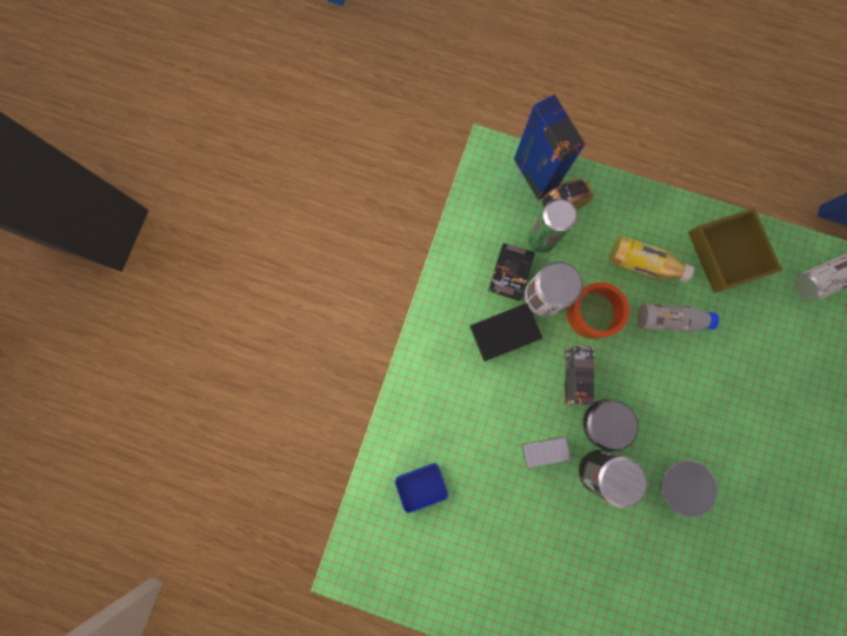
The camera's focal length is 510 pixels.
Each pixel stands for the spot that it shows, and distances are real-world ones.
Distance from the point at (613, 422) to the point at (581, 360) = 11.7cm
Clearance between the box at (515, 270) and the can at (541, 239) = 1.0cm
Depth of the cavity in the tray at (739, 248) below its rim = 2.9cm
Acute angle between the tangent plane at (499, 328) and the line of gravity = 90 degrees
